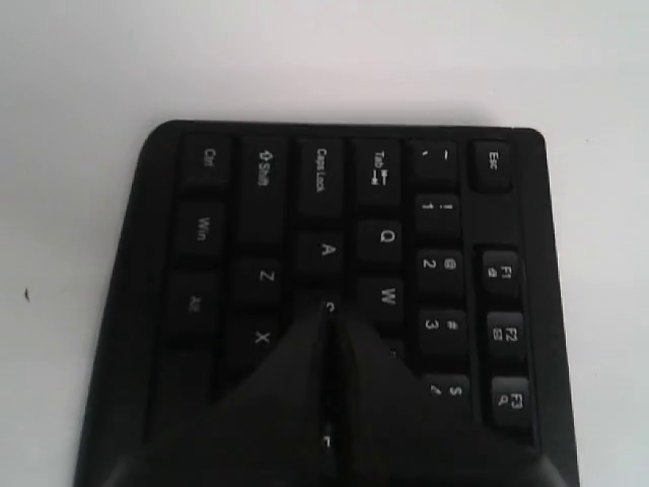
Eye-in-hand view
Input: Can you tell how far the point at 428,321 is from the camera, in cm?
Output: approx. 15.2 centimeters
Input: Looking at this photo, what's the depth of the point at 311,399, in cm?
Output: approx. 7.3 centimeters
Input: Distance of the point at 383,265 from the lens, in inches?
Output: approx. 6.2 inches
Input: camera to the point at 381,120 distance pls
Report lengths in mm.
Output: approx. 194 millimeters
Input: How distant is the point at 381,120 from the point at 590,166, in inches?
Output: approx. 3.2 inches
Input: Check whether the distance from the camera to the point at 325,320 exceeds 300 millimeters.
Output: no
